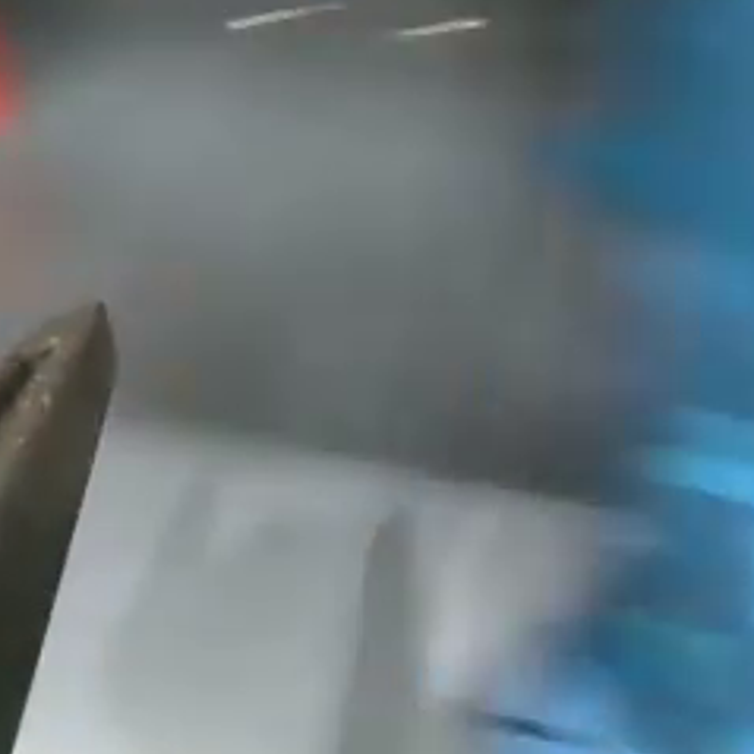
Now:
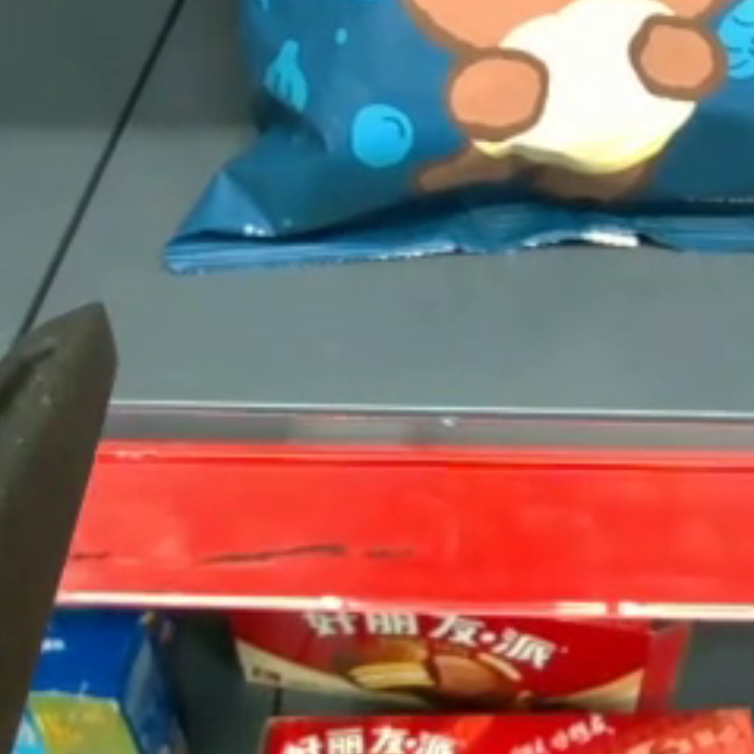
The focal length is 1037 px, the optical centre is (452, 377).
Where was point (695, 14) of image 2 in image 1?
out of view
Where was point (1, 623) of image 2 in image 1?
on the gripper
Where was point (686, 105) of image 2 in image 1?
out of view
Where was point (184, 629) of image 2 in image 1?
hidden
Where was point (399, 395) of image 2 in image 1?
out of view
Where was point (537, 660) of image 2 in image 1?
out of view
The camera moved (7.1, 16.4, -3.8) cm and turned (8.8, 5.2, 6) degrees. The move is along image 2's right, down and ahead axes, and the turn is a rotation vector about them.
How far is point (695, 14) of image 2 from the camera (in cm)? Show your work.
In image 1: out of view, so can't triangulate
Depth ≈ 24.2 cm
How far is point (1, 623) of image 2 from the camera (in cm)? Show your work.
In image 1: it moves with the camera, so can't triangulate
Depth ≈ 9.0 cm
